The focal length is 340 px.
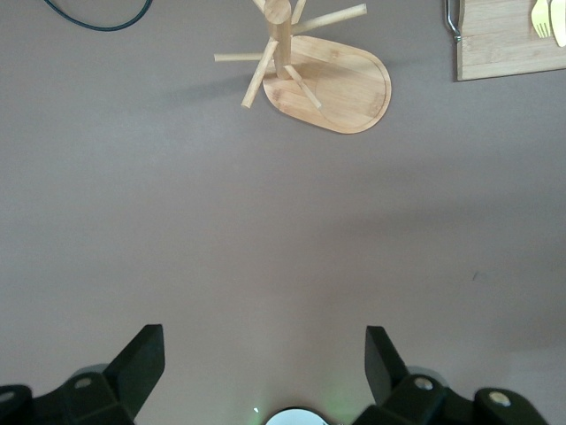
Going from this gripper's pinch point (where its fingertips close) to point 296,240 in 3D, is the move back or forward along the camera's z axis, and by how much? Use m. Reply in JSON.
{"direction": "forward", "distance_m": 0.477}

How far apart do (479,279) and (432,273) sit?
3.66 inches

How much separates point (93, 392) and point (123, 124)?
0.588 m

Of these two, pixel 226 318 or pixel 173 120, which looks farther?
pixel 226 318

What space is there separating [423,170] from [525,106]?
0.665ft

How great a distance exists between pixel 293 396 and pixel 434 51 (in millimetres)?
707

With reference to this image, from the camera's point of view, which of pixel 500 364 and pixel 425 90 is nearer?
pixel 425 90

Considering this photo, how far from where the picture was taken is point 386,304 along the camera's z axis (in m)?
0.667

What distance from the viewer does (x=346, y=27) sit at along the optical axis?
1.854 feet

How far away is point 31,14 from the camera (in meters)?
0.562

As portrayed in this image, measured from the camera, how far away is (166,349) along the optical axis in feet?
2.264

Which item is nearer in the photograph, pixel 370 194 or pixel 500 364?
pixel 370 194

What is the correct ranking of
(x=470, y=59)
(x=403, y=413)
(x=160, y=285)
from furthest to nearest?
(x=160, y=285), (x=470, y=59), (x=403, y=413)

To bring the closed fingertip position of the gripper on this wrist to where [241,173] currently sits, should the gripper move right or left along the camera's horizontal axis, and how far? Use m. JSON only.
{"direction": "left", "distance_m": 0.069}

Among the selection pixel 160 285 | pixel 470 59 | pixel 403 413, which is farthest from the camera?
pixel 160 285

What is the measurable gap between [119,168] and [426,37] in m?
0.577

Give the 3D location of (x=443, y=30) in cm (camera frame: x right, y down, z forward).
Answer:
(26.2, -30.9, 56.5)

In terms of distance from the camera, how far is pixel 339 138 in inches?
23.72

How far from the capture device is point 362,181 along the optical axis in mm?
618

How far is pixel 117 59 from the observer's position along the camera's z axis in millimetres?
576

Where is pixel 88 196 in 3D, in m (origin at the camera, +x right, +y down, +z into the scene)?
(-0.361, -0.037, 0.625)

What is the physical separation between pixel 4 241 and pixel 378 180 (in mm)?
707

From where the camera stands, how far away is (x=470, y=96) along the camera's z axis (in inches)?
23.08

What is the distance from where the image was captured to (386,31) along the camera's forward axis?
22.28 inches

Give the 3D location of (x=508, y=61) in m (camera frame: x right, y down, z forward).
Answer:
(0.368, -0.255, 0.560)

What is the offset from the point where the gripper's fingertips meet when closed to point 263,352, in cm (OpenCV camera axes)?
(-3.6, 21.3, 52.6)

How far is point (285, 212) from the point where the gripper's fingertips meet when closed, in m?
0.471
